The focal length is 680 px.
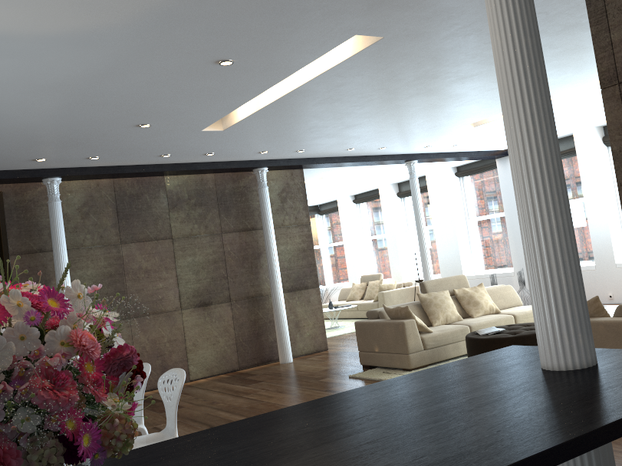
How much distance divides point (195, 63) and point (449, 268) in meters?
10.4

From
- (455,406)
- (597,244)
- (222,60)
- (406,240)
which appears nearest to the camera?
(455,406)

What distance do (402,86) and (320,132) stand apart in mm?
2011

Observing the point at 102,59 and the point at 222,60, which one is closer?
the point at 102,59

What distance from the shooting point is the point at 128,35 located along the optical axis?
14.4ft

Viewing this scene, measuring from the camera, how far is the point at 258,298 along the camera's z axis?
402 inches

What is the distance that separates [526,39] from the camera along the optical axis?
218cm

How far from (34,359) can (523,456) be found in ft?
3.22

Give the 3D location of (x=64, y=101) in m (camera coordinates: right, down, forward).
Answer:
(-2.04, -1.09, 5.68)

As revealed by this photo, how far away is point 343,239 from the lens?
1787cm

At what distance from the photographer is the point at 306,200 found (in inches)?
427

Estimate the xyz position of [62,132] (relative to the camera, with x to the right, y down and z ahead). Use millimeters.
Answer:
(-2430, -989, 6721)

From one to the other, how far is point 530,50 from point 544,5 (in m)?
3.02

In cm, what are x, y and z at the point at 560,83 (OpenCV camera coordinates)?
(280, -169, 751)

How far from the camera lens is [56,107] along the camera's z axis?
583 cm

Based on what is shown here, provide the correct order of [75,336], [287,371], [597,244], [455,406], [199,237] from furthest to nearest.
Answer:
[597,244], [199,237], [287,371], [455,406], [75,336]

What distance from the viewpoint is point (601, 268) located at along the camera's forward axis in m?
11.4

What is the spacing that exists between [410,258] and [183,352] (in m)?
7.85

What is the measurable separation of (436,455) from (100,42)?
3.80 m

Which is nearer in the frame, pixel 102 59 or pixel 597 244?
pixel 102 59

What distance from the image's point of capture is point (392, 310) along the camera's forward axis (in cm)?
800

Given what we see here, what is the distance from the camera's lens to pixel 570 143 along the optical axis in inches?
471

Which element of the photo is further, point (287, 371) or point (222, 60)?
point (287, 371)
